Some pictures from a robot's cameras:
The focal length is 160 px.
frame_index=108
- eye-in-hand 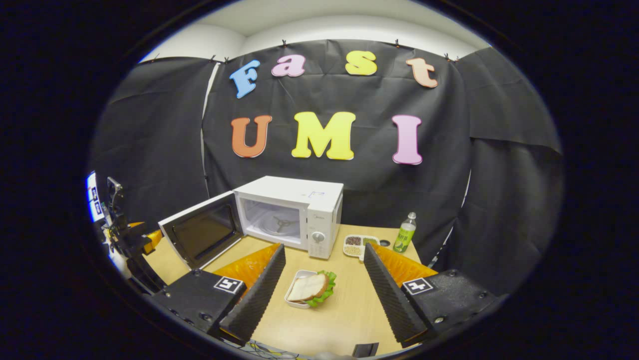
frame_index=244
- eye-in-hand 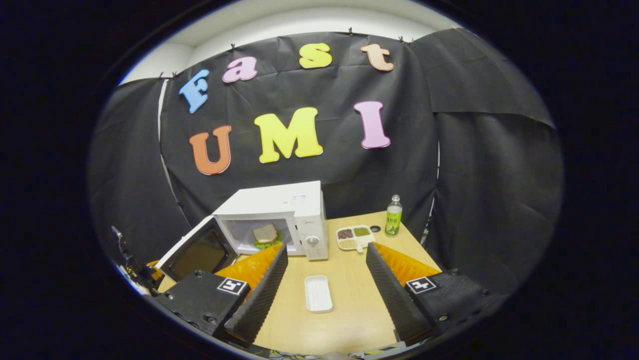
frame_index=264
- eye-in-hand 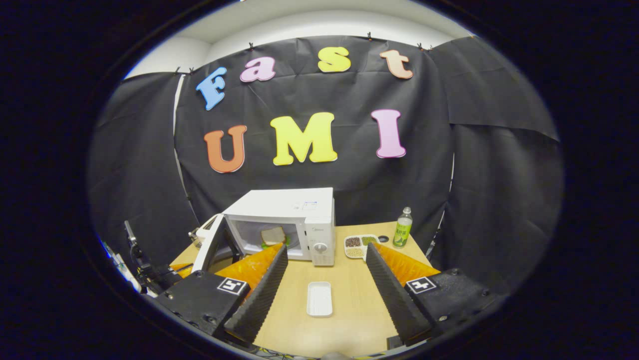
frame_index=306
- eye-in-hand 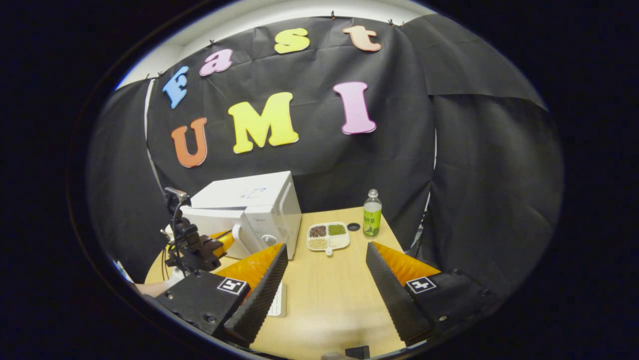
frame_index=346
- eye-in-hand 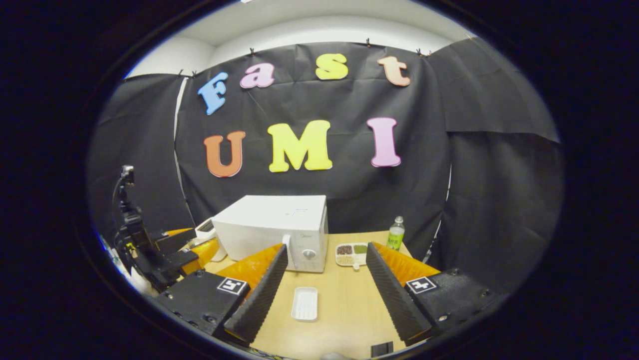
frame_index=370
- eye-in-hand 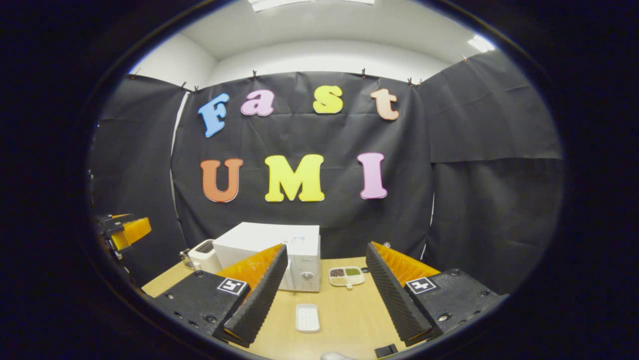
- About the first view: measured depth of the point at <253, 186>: 0.663m
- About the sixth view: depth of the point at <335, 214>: 0.940m
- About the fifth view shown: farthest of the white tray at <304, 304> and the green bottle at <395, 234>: The green bottle
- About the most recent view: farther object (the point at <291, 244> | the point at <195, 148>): The point at <195, 148>
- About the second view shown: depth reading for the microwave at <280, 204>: 0.540m
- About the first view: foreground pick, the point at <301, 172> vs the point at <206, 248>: The point at <206, 248>
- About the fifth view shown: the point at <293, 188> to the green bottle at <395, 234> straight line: 0.616m
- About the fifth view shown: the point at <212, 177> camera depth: 0.898m
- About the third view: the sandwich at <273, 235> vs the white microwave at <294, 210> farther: The sandwich
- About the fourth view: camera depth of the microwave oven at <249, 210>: 0.399m
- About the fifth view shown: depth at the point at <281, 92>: 0.782m
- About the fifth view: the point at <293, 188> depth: 0.918m
